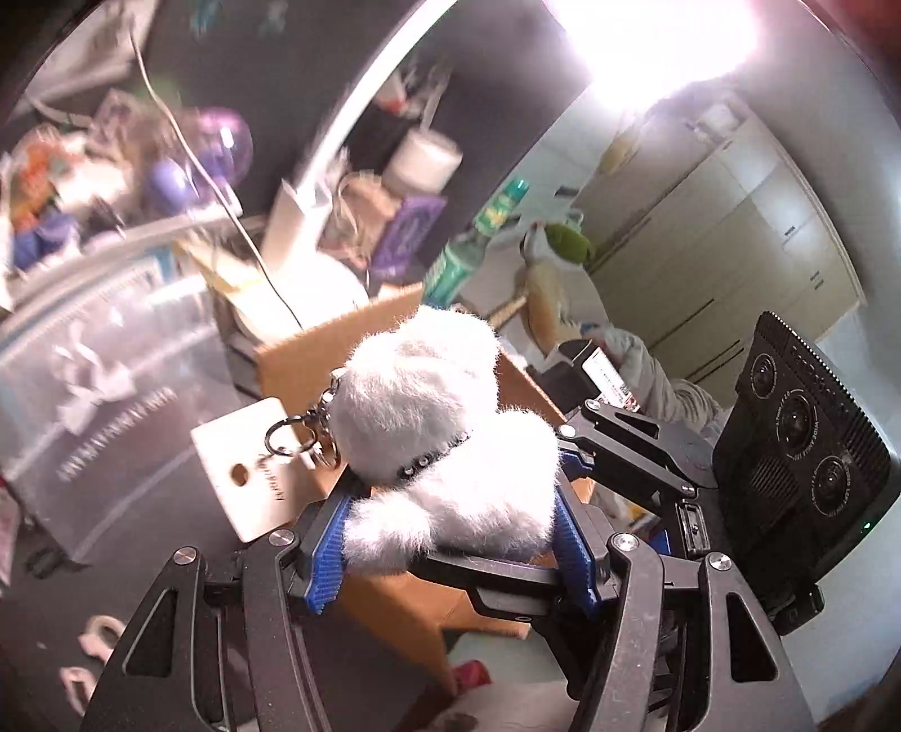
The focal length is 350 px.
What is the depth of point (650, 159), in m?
1.783
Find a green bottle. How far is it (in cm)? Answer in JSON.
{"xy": [468, 248], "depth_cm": 39.1}
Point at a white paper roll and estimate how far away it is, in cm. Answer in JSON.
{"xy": [423, 158], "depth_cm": 39.4}
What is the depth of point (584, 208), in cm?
226.9
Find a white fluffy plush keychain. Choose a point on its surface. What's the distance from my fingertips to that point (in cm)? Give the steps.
Where the fingertips would meet: at (447, 474), depth ≈ 13.1 cm
White fluffy plush keychain: at (445, 428), depth ≈ 9.2 cm
Ahead = object depth - fingertip depth = 9.2 - 13.1 = -3.9 cm
Right of the fingertips ≈ 0.0 cm
Down from the fingertips ≈ -2.3 cm
Distance = sqrt(ahead^2 + right^2 + down^2) = sqrt((-3.9)^2 + 0.0^2 + (-2.3)^2) = 4.5 cm
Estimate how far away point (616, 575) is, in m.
0.071
